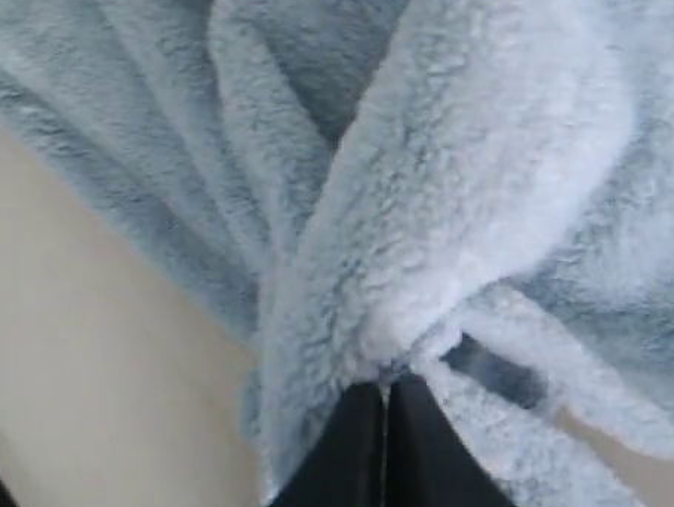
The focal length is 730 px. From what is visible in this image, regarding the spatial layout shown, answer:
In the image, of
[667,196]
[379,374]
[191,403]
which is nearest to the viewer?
[379,374]

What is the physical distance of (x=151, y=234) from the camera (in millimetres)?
241

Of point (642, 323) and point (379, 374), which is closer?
point (379, 374)

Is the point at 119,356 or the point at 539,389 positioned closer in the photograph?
the point at 539,389

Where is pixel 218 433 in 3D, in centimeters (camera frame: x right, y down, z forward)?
(-3.7, 5.7, 23.6)

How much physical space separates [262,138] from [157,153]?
57 mm

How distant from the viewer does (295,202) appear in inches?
7.50

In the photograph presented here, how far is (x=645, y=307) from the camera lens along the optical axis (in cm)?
17.9

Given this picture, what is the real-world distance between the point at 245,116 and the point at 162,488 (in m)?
0.13

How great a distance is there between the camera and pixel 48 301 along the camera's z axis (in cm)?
26.3

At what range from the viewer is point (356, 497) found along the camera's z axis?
8.2cm

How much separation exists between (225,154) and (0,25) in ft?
0.35

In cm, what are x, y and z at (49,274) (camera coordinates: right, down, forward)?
(-9.9, 0.7, 26.2)

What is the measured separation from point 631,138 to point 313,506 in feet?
0.42

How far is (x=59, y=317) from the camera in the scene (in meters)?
0.26

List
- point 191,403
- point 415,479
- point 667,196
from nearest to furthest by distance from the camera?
point 415,479, point 667,196, point 191,403

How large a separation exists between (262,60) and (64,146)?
97 millimetres

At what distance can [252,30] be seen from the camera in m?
0.19

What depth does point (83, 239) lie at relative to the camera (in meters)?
0.26

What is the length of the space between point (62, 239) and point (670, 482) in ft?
0.67

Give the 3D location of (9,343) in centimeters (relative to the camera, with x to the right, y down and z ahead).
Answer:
(-11.5, 3.1, 27.0)

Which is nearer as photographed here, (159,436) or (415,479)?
(415,479)

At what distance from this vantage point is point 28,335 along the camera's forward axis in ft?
0.88
